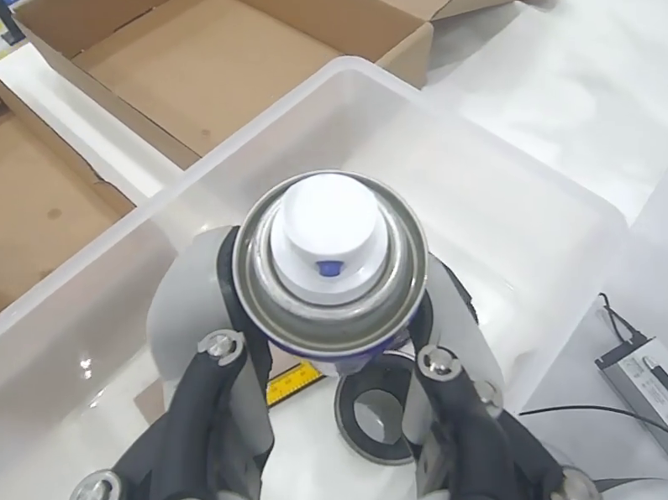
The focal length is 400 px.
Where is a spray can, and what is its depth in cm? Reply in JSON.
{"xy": [330, 255], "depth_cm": 8.8}
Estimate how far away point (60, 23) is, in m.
0.38
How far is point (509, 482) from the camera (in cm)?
6.9
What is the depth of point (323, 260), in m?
0.09
